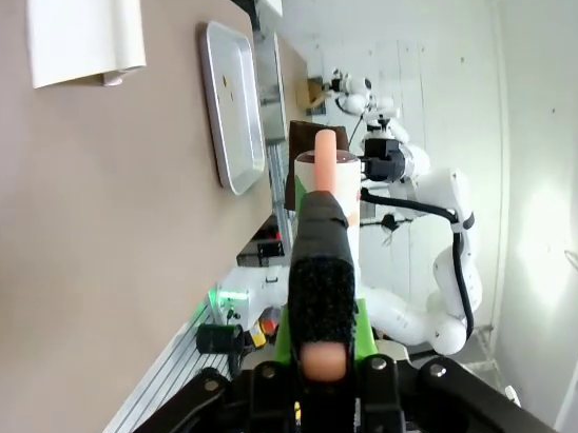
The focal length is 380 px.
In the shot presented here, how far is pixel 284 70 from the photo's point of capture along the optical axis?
2.147 m

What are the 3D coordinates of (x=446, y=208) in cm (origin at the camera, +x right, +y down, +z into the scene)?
(34.5, -2.0, 78.7)

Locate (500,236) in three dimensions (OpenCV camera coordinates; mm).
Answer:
(2517, 227, 4065)

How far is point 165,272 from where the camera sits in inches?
20.30

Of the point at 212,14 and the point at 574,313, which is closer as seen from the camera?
the point at 212,14

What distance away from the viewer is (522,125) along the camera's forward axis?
124.78 inches

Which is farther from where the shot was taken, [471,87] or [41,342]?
[471,87]

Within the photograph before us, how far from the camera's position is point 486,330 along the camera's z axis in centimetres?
443.8

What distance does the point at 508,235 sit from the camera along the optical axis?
3.796 m

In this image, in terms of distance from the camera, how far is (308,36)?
13.125 feet

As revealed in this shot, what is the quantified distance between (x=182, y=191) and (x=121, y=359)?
288 millimetres

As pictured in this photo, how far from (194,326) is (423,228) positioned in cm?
346.0

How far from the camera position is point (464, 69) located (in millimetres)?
3654

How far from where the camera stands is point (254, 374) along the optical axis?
10.0cm

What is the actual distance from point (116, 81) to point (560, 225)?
3.197 m

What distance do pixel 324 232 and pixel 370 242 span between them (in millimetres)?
4104

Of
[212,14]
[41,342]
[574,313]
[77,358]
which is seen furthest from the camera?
[574,313]

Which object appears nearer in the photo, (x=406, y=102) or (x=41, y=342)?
(x=41, y=342)

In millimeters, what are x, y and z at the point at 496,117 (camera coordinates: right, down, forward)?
(2281, -1121, 3705)

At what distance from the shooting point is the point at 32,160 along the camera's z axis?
28.7 cm

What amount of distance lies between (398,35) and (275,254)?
2884mm

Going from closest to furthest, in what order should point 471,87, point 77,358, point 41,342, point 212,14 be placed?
point 41,342
point 77,358
point 212,14
point 471,87

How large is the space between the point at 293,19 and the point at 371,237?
263.6 cm
